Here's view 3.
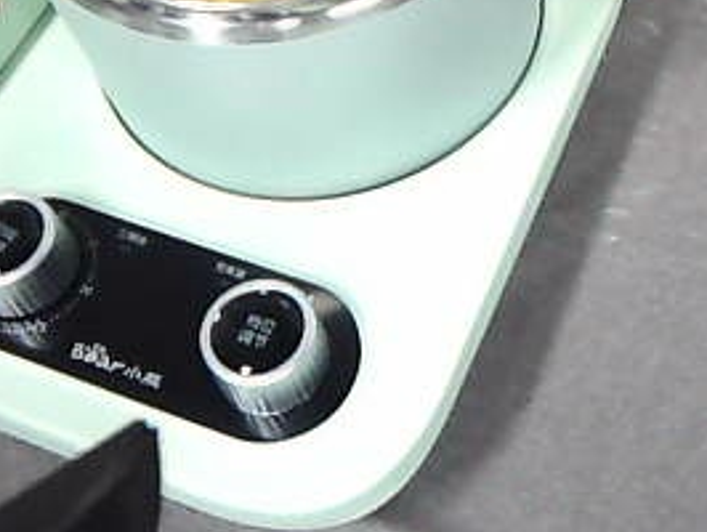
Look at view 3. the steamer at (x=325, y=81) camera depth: 12.7 in
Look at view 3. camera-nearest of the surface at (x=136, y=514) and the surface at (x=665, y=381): the surface at (x=136, y=514)
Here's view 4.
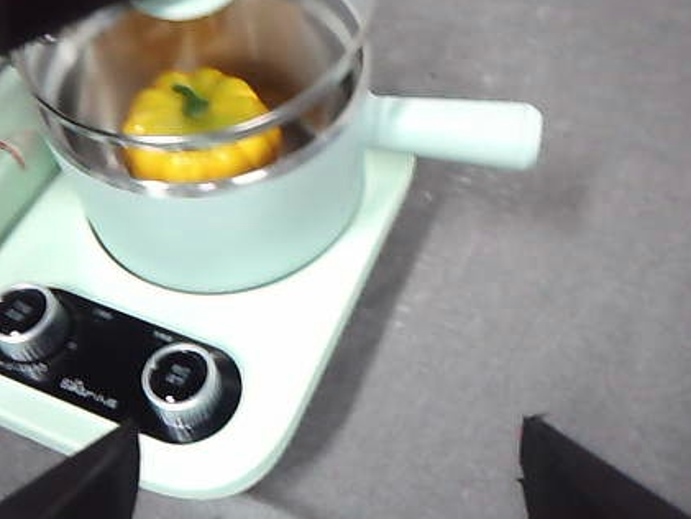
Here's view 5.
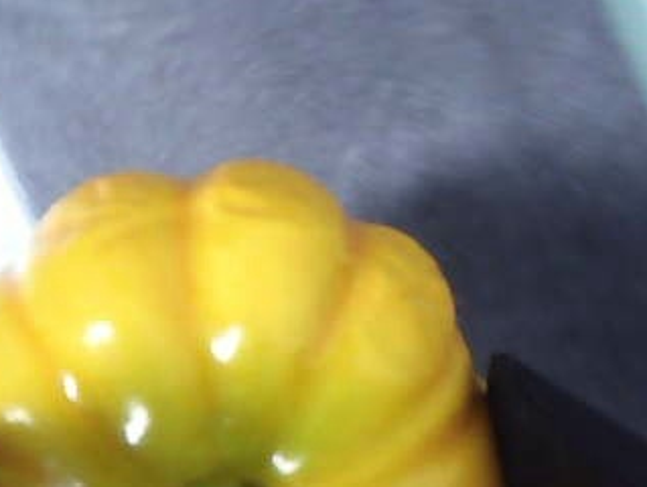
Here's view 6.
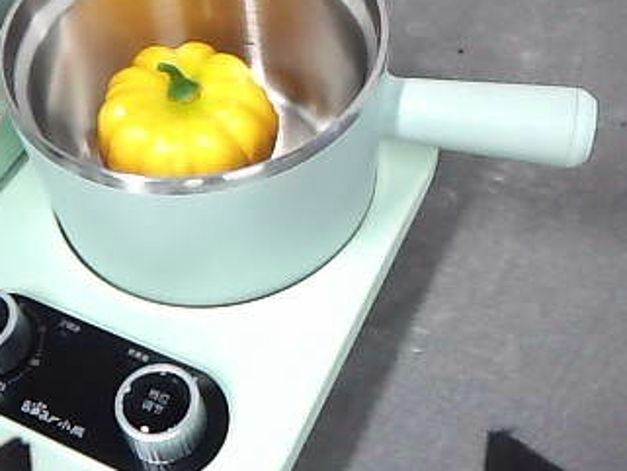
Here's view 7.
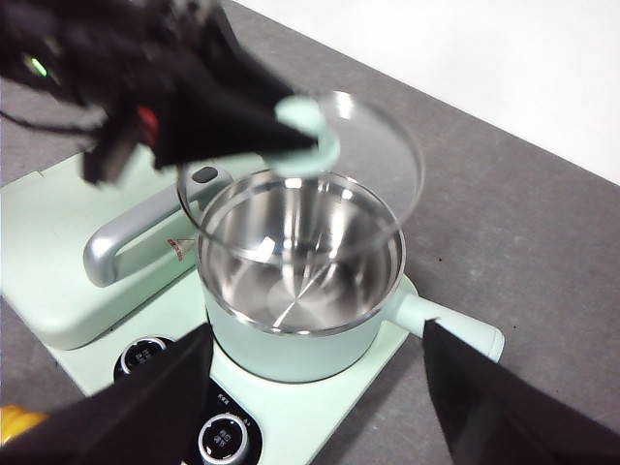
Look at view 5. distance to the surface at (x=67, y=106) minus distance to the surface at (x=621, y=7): 2.0 in
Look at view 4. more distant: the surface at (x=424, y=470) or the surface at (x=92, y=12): the surface at (x=424, y=470)
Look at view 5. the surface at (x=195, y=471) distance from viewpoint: 4.0 in
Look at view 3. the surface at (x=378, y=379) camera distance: 13.5 in
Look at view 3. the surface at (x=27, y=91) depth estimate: 16.2 in
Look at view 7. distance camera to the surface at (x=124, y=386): 3.4 in
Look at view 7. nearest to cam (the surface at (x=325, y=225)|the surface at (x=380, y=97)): the surface at (x=325, y=225)
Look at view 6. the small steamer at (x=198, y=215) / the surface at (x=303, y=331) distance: 3.0 in
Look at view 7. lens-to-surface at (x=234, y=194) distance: 13.6 in
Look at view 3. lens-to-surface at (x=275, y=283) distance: 13.4 in
